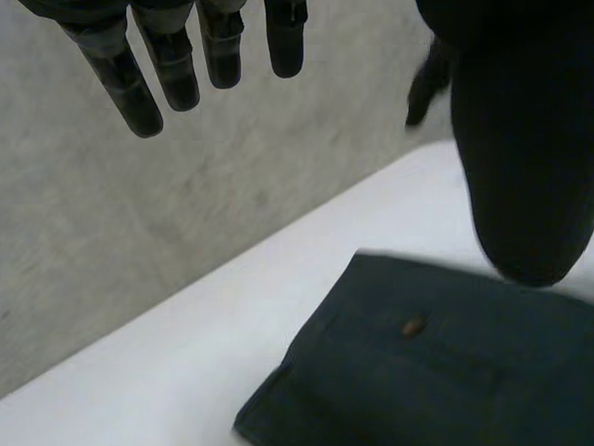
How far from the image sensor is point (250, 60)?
0.68 metres

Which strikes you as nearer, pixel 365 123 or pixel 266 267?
pixel 266 267

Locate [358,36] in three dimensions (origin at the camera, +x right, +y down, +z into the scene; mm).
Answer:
(128, -387, 804)

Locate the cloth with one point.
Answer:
[448,379]

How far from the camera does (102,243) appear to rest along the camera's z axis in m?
0.59

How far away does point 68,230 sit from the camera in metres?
0.56

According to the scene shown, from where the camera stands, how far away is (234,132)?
0.68 meters

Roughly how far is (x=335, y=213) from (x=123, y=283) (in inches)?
14.71

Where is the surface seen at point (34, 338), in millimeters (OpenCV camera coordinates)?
(-374, 165, 552)

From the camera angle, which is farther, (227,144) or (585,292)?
(227,144)

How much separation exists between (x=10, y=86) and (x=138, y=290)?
0.33 meters

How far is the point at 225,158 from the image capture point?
0.68 metres

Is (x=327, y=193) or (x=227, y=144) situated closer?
(x=227, y=144)

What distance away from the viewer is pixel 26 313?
0.54m

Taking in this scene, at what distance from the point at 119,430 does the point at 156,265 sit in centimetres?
29.8

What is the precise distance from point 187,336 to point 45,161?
315 millimetres

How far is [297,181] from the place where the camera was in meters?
0.76

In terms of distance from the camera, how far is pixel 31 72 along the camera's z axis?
1.710 ft
